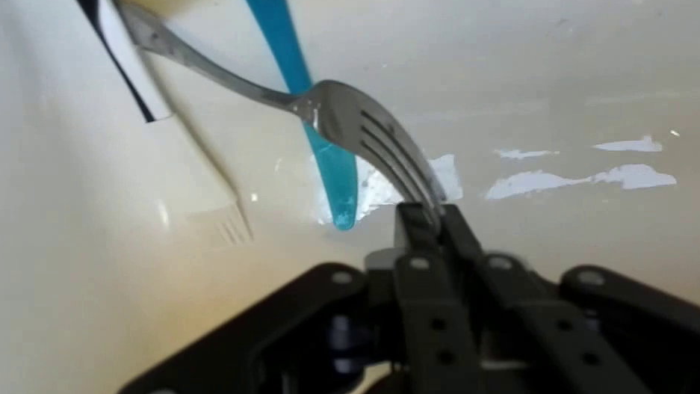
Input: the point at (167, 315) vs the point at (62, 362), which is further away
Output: The point at (167, 315)
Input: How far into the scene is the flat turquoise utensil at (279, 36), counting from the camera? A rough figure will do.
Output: 0.27 m
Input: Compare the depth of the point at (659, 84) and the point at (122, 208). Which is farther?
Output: The point at (122, 208)
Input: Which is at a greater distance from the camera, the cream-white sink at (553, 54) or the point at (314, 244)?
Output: The point at (314, 244)
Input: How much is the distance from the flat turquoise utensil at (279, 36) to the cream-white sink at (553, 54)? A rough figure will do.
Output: 0.13 m
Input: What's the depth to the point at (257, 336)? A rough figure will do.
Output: 0.10 m
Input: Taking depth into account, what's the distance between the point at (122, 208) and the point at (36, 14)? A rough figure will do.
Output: 0.11 m
